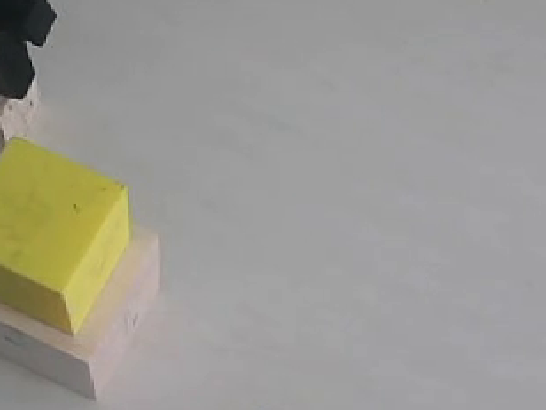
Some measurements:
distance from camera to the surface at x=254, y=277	543 mm
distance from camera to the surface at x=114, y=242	426 mm
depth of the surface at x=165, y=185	567 mm
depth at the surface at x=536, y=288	560 mm
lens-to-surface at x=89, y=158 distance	570 mm
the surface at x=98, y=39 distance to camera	615 mm
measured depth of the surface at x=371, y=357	526 mm
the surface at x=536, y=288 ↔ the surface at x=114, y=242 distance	281 mm
